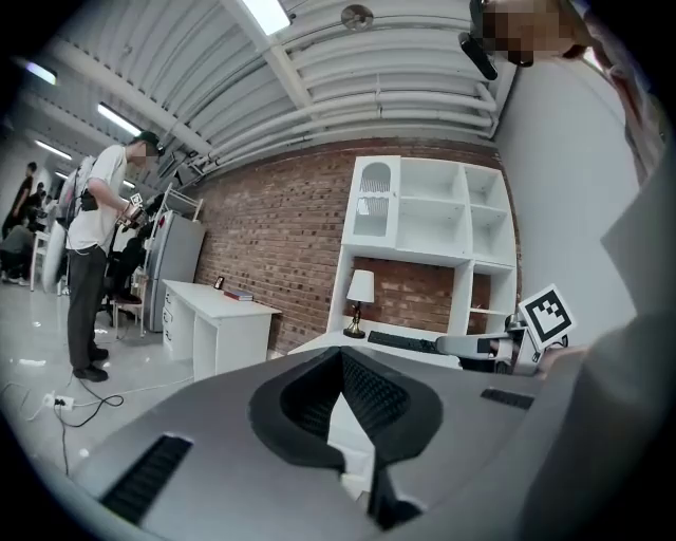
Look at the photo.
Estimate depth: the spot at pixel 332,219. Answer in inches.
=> 51.1in
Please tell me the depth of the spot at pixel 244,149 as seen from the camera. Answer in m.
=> 1.557m
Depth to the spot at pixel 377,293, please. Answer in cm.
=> 109.4cm
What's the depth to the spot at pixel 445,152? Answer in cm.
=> 109.3cm
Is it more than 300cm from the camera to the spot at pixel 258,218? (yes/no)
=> no
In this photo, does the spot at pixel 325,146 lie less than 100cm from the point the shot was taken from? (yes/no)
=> no
